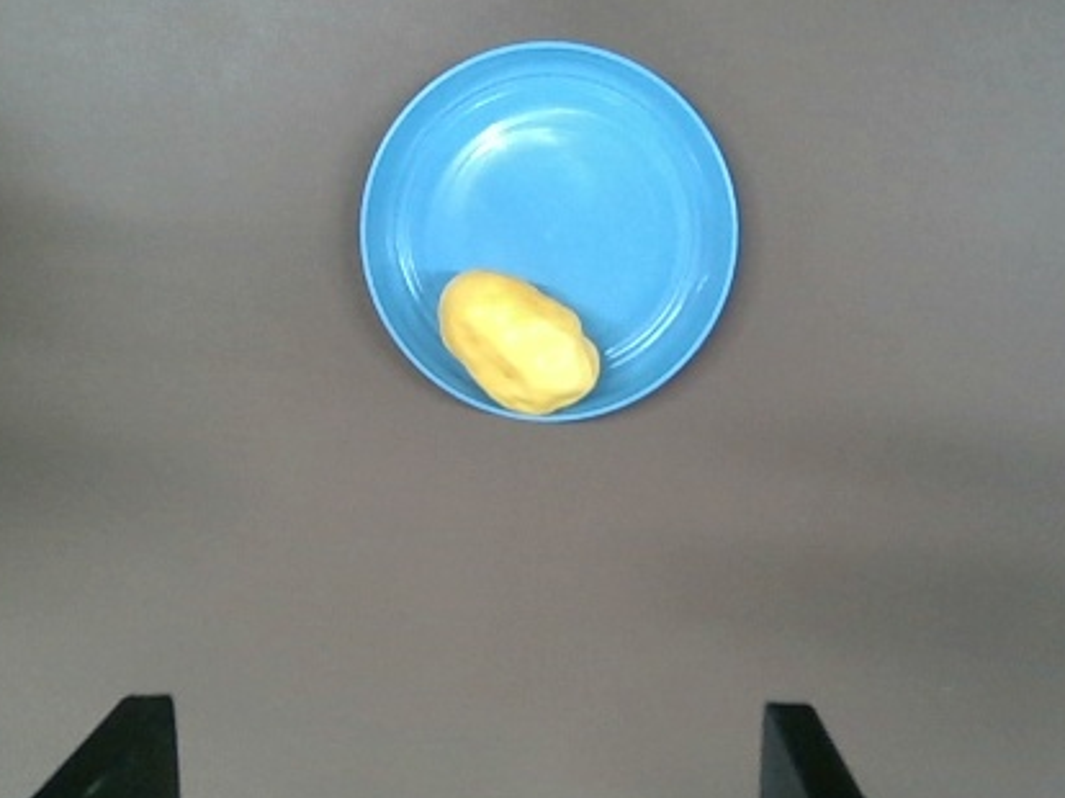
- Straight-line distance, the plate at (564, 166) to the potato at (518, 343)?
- 10.3 centimetres or so.
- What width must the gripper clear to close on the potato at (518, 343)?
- My estimate is 6.0 centimetres.
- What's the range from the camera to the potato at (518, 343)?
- It's 50.6 centimetres away.
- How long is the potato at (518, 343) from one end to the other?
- I make the potato at (518, 343) about 8.9 centimetres.
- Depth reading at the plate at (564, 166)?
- Looks like 53.4 centimetres.
